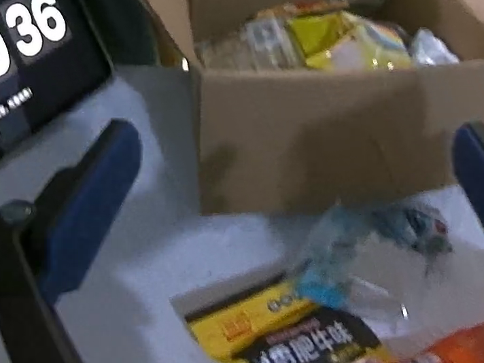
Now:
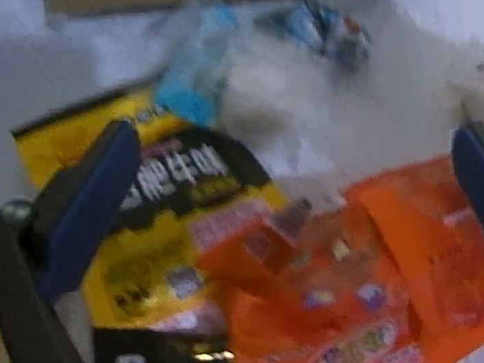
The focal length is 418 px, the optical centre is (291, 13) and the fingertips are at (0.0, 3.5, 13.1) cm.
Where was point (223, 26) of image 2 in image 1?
[347, 234]
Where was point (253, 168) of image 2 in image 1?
[368, 334]
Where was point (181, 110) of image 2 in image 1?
[315, 296]
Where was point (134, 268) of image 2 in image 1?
out of view
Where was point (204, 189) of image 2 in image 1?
[339, 354]
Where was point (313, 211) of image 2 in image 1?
out of view
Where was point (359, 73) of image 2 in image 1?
[440, 256]
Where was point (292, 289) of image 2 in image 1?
out of view
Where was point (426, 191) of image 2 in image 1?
out of view
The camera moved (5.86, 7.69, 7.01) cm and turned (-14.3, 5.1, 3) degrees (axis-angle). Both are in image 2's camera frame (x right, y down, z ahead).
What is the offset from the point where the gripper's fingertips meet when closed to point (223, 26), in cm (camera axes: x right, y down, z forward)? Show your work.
Same point in image 1: (347, 234)
Lens distortion: too large to triangulate
Estimated depth ≈ 22.5 cm
Right of the camera = (x − centre x) × depth ÷ focal length = (223 − 291) × 22.5 ÷ 418 = -3.7 cm
Down from the camera = (y − centre y) × depth ÷ focal length = (26 − 13) × 22.5 ÷ 418 = 0.7 cm
Offset = (right, down, depth) − fingertips = (-3.7, 0.7, 22.5) − (0.0, 3.5, 13.1) = (-3.7, -2.8, 9.4) cm
Would the fingertips close on that exact spot? no
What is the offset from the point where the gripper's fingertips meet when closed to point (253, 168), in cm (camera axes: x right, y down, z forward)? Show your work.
Same point in image 1: (368, 334)
Lens distortion: too large to triangulate
Estimated depth ≈ 19.3 cm
Right of the camera ≈ -1.8 cm
Down from the camera ≈ 7.5 cm
Offset = (right, down, depth) − fingertips = (-1.8, 7.5, 19.3) − (0.0, 3.5, 13.1) = (-1.8, 4.0, 6.2) cm
Would the fingertips close on that exact spot? no
